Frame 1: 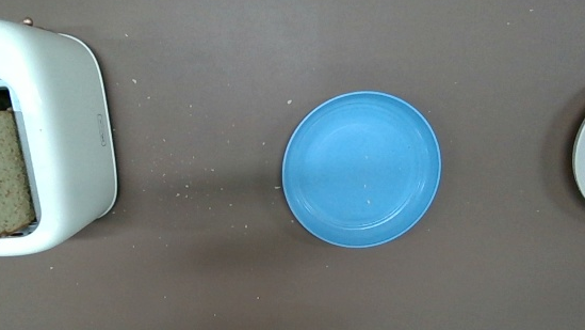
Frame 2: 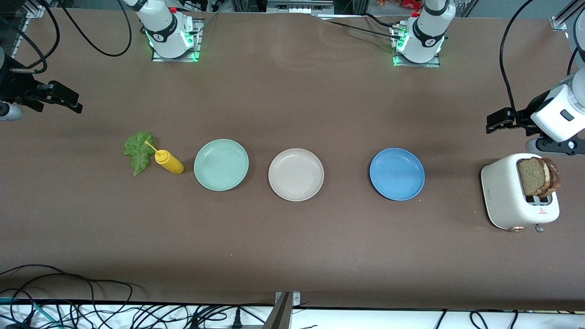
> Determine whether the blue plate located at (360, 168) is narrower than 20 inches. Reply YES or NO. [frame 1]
YES
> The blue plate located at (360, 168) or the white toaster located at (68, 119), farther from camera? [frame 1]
The blue plate
